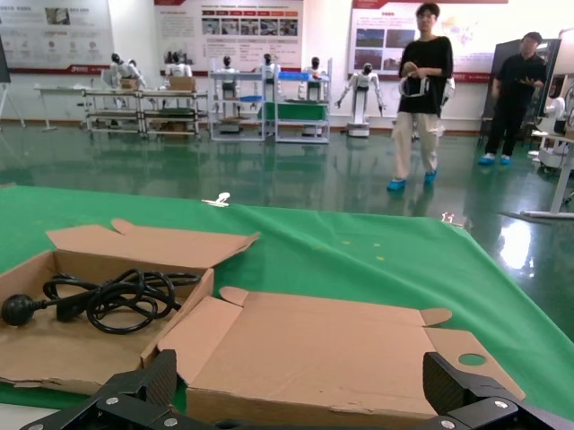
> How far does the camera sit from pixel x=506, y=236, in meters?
2.424
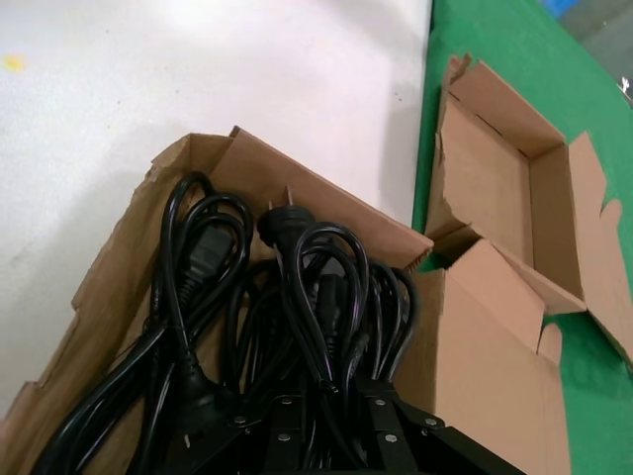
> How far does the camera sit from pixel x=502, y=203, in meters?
0.468
